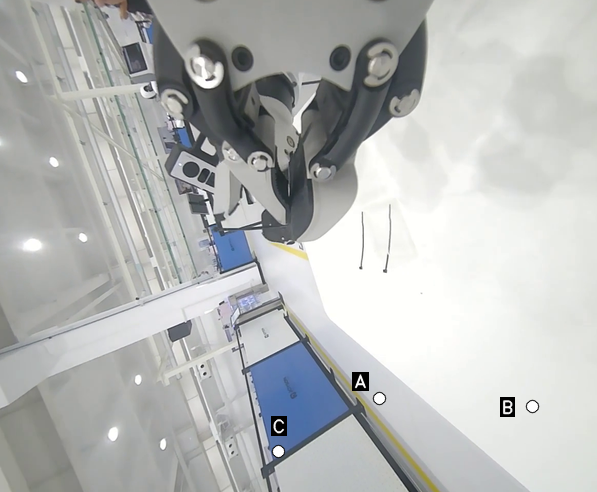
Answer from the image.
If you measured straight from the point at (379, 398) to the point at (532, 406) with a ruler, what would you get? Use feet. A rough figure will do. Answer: 6 ft
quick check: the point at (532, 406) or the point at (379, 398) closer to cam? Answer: the point at (532, 406)
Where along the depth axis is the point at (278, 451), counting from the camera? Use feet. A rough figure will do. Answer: 6 ft
